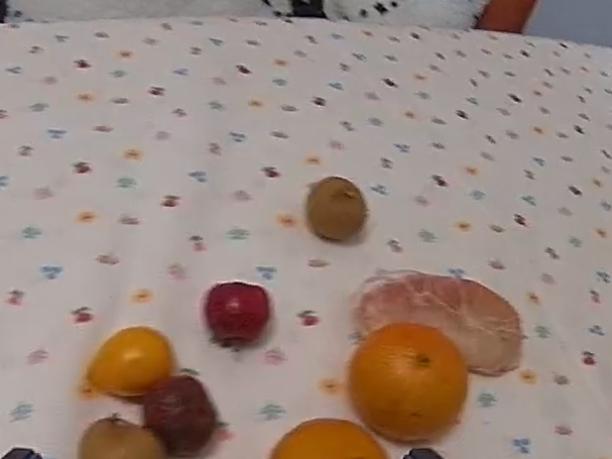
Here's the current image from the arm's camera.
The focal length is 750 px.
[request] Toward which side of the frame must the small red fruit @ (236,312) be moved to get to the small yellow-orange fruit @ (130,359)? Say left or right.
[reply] Left.
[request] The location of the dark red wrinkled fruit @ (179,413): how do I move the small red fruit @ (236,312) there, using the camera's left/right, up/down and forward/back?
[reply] Left 1.8 cm, down 3.0 cm and back 3.4 cm.
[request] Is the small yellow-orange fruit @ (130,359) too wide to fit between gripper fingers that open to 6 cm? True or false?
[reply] False.
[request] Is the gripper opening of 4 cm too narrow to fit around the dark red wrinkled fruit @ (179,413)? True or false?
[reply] False.
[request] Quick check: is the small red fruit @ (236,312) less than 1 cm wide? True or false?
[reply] False.
